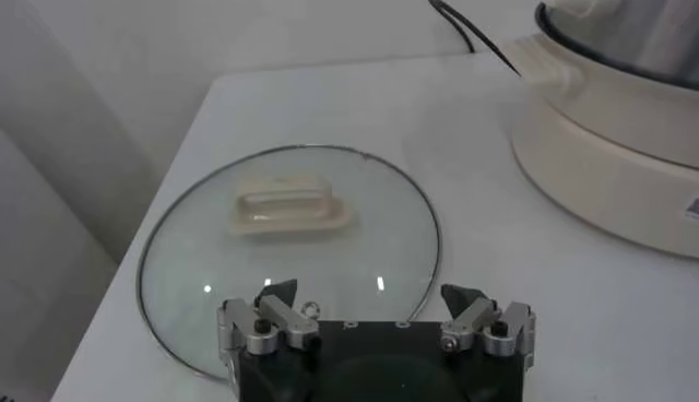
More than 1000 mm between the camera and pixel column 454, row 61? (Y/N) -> N
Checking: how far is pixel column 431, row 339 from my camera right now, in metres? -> Close to 0.154 m.
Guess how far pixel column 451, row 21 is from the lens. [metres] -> I'd estimate 0.590 m.
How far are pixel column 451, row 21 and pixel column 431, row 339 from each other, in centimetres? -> ~58.0 cm
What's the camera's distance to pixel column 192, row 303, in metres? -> It's roughly 0.303 m from the lens.
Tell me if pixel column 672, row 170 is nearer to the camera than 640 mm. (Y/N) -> Y
